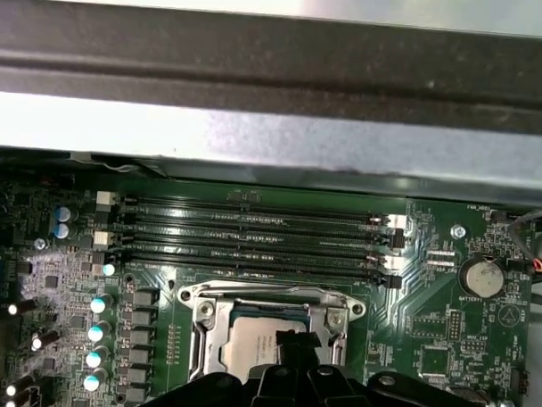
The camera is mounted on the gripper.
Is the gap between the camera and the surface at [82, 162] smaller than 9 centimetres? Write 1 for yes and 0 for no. 0
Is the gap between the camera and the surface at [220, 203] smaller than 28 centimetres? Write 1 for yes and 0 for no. 1
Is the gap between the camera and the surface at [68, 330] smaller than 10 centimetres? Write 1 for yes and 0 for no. 0
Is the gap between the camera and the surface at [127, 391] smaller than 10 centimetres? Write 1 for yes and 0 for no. 0
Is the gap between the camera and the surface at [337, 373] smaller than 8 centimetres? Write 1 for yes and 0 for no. 0
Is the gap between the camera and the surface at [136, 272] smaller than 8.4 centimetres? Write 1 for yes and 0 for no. 0
